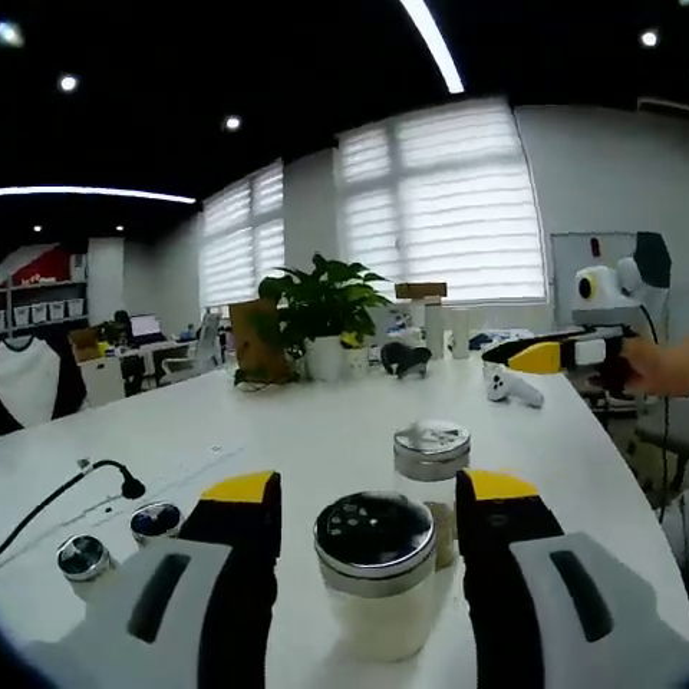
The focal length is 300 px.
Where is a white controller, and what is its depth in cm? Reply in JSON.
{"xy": [503, 386], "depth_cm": 56.5}
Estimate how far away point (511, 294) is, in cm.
209.7
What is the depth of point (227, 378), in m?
0.971
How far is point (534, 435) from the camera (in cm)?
40.4
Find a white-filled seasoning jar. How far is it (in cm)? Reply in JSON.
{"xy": [372, 537], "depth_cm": 10.6}
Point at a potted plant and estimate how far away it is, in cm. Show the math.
Position in the image: (325, 302)
Edge pixels: (286, 349), (350, 264)
Size in the image = sqrt((350 - 286)^2 + (349 - 264)^2) = 106 px
Physical size ≈ 29.7 cm
Depth = focal length * physical size / size in the image = 300 * 29.7 / 106 = 84.1 cm
